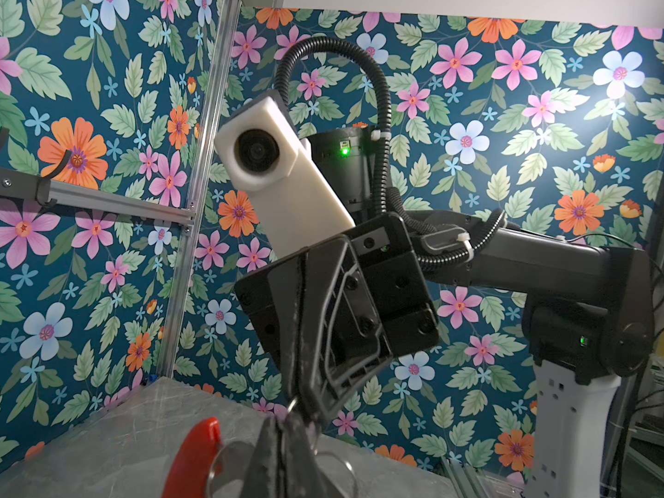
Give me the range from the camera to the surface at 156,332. 73.3 centimeters
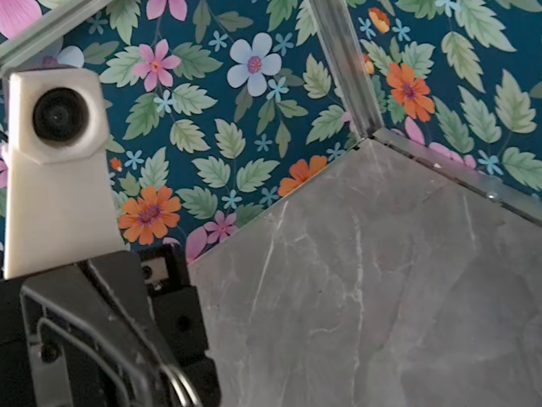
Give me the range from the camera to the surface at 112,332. 12.7 centimeters
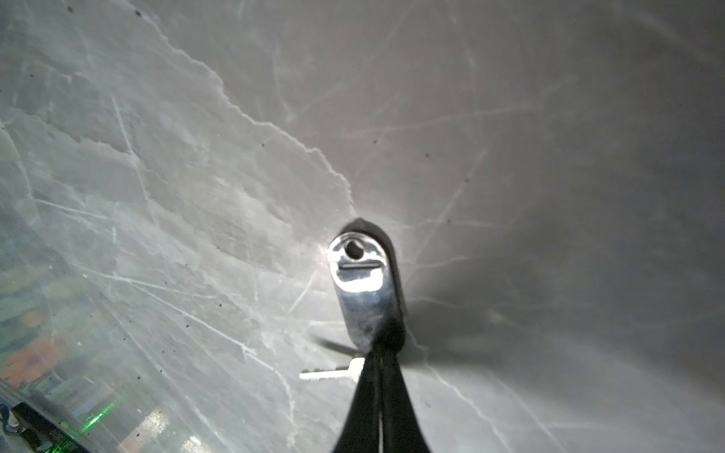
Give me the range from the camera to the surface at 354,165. 7.6 centimeters
